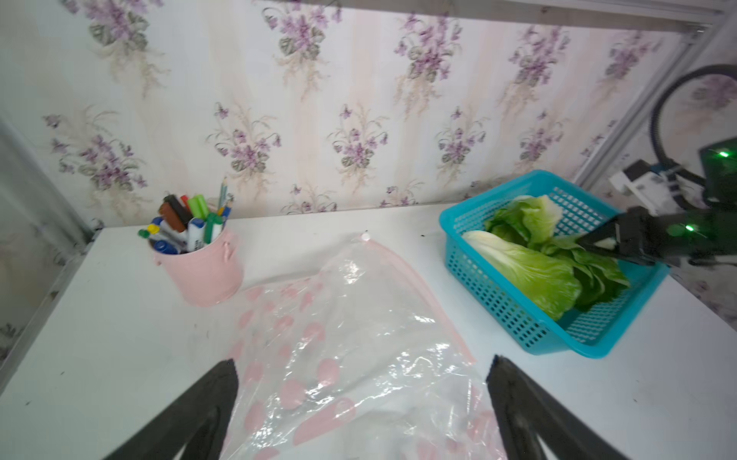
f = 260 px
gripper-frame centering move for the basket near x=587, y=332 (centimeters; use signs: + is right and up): +30.4, -19.1
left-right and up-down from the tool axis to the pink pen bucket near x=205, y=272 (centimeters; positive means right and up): -21.4, -12.2
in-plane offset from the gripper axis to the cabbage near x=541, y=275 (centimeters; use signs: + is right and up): +26.2, -14.4
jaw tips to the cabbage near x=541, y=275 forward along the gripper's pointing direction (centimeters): 24.7
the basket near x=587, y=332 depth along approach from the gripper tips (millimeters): 189
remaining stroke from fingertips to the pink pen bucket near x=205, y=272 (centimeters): 22.5
